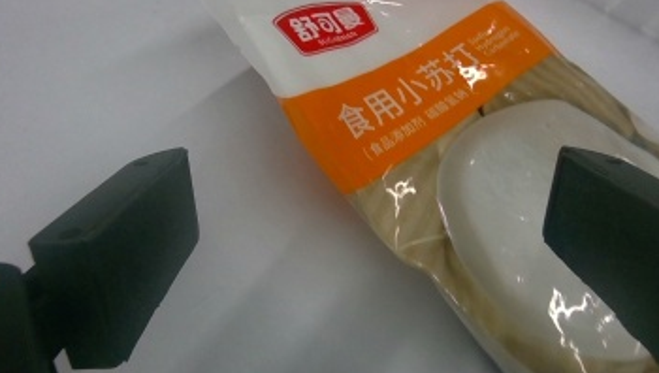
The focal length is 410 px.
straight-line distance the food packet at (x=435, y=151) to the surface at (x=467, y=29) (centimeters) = 7
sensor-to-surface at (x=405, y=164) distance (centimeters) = 14
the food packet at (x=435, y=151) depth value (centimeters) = 15
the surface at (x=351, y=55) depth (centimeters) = 16
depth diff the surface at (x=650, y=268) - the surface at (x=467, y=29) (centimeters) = -11
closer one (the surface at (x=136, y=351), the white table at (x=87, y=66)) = surface at (x=136, y=351)
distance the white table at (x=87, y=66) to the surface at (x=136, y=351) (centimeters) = 11
